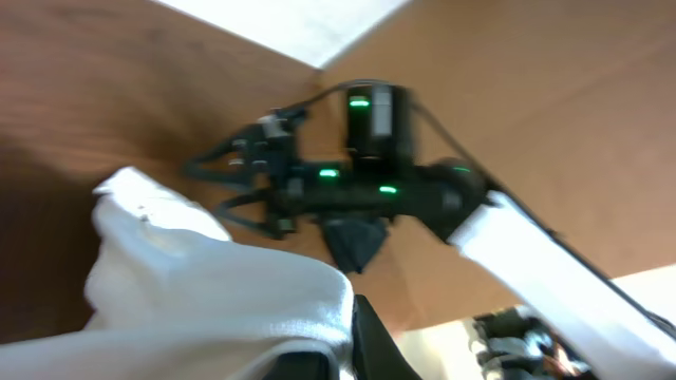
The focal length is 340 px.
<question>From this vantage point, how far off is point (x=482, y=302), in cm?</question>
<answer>86.6 cm</answer>
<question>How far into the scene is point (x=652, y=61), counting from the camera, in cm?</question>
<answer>65.9 cm</answer>
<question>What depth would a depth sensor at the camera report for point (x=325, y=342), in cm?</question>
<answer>7.1 cm</answer>
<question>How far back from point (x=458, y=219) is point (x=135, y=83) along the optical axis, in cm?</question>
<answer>23.2 cm</answer>
